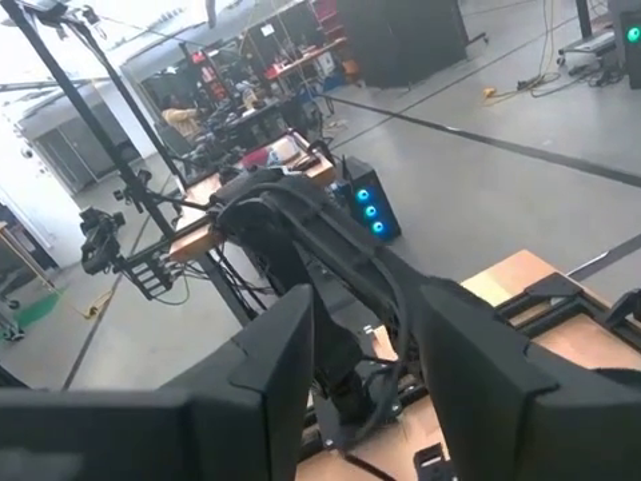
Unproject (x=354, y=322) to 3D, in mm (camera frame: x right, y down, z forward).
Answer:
(159, 379, 1996)

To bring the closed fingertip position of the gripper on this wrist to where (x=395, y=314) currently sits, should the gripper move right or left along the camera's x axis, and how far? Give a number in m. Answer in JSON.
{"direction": "right", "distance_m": 0.051}

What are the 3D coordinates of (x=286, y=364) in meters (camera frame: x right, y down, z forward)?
(-0.006, 0.021, 0.073)

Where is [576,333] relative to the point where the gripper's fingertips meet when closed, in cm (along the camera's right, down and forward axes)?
(35.3, 11.4, 49.7)

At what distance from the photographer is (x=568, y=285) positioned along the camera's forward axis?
2.167 ft

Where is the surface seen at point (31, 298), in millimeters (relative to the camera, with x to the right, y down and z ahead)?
(-3380, 680, 5004)

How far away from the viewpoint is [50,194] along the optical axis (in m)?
4.923

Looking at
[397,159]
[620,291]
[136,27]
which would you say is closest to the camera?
[620,291]

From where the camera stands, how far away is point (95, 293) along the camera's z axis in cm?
419.3

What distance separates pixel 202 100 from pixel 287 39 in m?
1.372

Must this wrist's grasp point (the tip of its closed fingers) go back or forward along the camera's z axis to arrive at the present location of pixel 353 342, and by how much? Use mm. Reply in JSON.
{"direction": "forward", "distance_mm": 481}

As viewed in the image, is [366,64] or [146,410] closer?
[146,410]

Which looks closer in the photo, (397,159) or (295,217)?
(295,217)

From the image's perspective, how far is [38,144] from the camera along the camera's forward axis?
4.883m

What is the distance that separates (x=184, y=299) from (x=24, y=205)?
115.14 inches

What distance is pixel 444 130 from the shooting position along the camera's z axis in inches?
155.22

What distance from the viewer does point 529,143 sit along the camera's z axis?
3.033m

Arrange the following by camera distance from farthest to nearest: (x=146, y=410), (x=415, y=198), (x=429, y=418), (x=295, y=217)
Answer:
1. (x=415, y=198)
2. (x=429, y=418)
3. (x=295, y=217)
4. (x=146, y=410)

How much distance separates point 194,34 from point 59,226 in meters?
2.759

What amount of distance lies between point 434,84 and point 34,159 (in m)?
4.728

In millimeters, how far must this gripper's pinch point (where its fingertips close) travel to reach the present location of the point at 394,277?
249

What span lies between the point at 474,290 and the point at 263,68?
5.051 metres

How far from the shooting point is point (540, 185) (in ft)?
8.320

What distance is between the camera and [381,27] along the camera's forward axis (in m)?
5.229

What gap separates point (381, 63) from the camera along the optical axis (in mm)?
5498

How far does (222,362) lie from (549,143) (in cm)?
332.5

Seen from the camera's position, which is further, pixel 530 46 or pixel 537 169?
pixel 530 46
